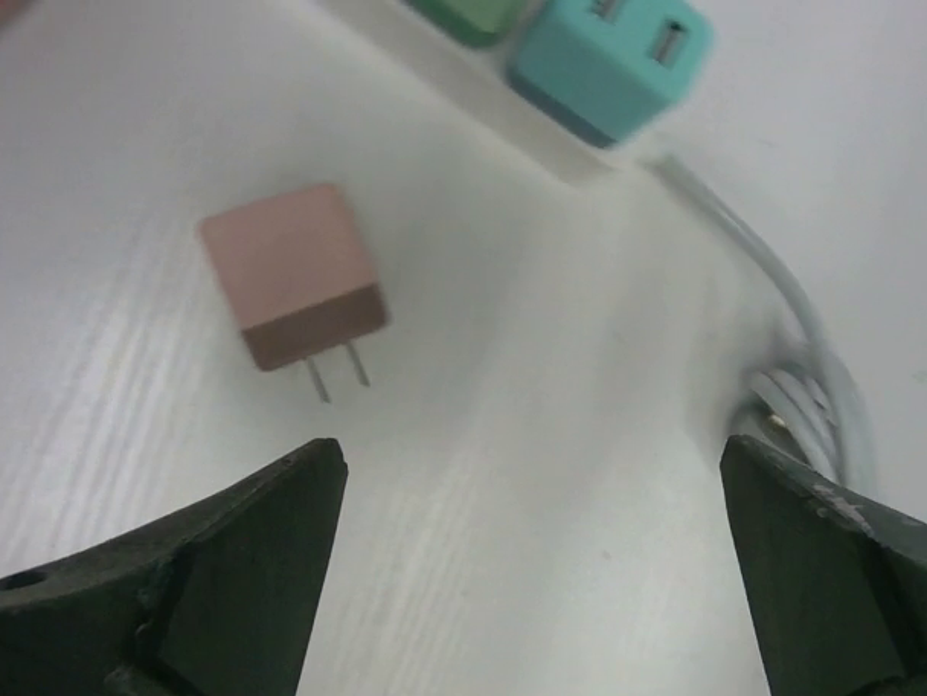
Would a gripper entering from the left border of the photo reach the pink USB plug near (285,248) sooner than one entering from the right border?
yes
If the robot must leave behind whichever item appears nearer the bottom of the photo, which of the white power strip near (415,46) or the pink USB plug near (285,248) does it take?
the white power strip
